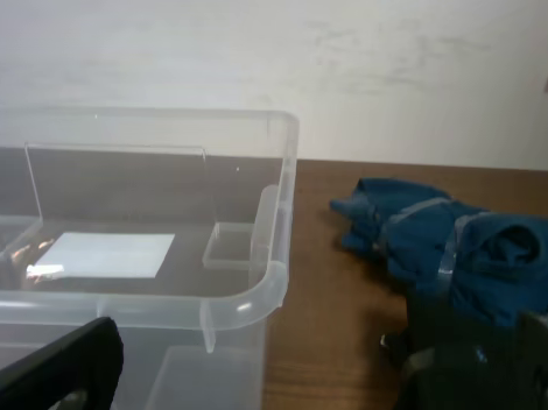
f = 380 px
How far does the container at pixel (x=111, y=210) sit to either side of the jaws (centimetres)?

22.2 cm to the left

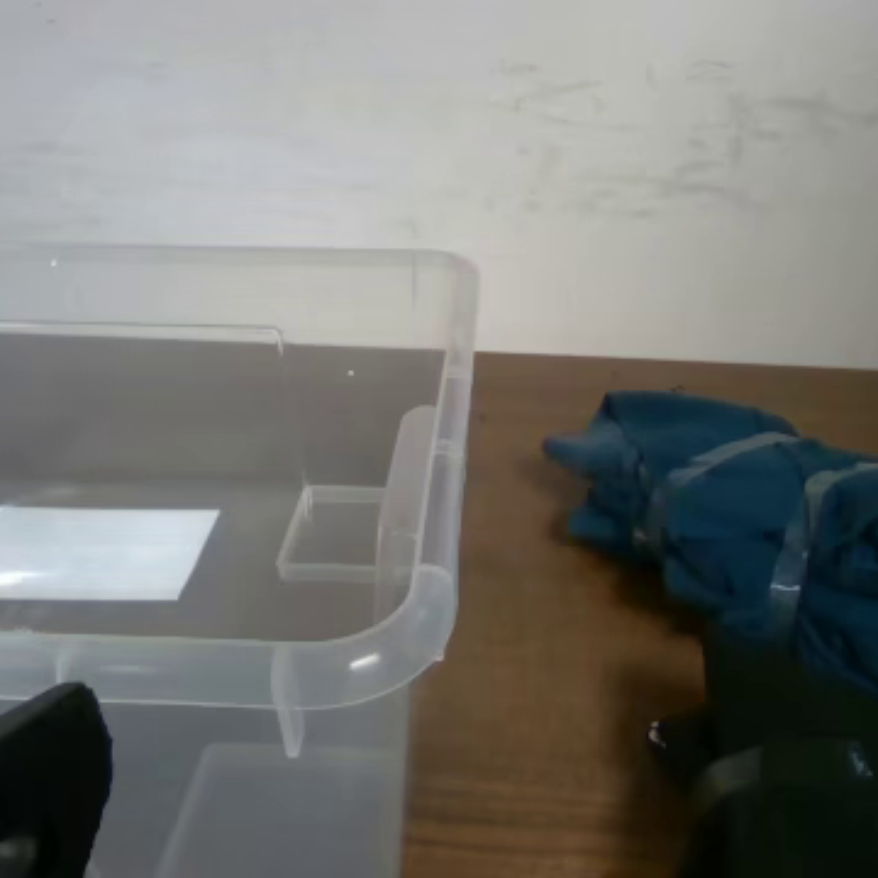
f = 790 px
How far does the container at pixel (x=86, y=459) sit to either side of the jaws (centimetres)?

22.2 cm to the left

